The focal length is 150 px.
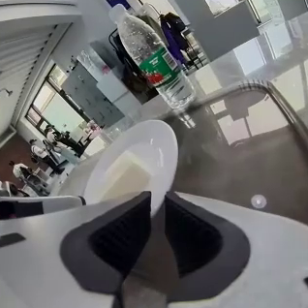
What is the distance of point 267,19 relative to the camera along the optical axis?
160.3cm

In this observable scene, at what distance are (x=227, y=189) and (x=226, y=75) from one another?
0.786 feet

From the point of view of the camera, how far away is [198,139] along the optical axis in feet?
0.648

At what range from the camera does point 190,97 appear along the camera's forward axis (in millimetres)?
259

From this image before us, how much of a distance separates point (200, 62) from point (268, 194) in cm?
291.0

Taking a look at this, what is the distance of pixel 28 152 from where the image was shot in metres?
4.699

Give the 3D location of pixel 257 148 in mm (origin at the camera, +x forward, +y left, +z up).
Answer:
(132, -105, 1)

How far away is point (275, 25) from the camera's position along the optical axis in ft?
4.589

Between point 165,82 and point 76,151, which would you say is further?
point 76,151

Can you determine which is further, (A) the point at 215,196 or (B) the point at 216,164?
(B) the point at 216,164

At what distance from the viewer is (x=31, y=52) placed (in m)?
2.144

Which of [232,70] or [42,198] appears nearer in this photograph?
[42,198]

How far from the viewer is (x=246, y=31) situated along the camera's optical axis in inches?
37.26

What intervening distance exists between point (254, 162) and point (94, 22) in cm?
338.6

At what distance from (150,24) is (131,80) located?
3.419 ft

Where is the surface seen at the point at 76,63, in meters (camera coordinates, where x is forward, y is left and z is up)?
(2.298, 1.556, 1.705)

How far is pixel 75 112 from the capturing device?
4.000 metres
